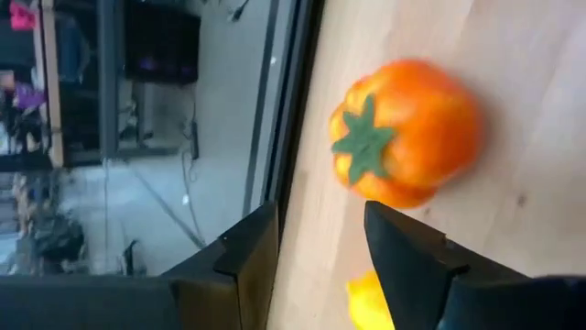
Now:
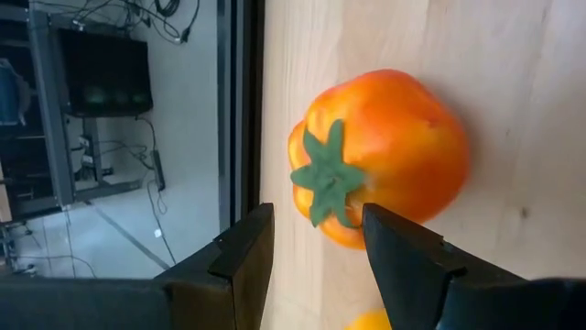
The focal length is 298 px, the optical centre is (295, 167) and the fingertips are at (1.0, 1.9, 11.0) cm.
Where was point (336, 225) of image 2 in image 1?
[370, 180]
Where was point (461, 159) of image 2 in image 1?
[474, 133]
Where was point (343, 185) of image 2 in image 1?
[377, 144]
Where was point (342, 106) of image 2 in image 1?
[376, 83]
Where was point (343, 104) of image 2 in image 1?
[377, 82]
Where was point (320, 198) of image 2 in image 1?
[357, 160]
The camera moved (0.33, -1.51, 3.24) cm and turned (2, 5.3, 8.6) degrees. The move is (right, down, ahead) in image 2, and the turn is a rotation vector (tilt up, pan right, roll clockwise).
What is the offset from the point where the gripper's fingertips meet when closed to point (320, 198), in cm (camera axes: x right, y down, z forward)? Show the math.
In image 1: (357, 160)
Lens distortion: small
Without the rotation = (357, 160) rotated by (-2, -5.3, -8.6) degrees = (328, 163)
Disparity in y = 163 - 198 = -35 px
Pixels from centre = 163 - 167 = -4 px
Depth = (focal length * move down - pixels from centre * move ahead) / disparity = (298 * (-1.51) - (-4) * 3.24) / (-35) = (-449.98 - (-12.96)) / (-35) = -437.02 / (-35) = 12.5 cm
Right of the camera = (x - centre x) * depth / focal length = (320 - 295) * 12.5 / 298 = 1.0 cm
Down from the camera = (y - centre y) * depth / focal length = (198 - 167) * 12.5 / 298 = 1.3 cm
From the fingertips = (right, down, depth) - fingertips = (1.0, 1.3, 12.5) - (1.0, 1.9, 11.0) = (0.0, -0.6, 1.5) cm
Is that point where the fingertips would close? no
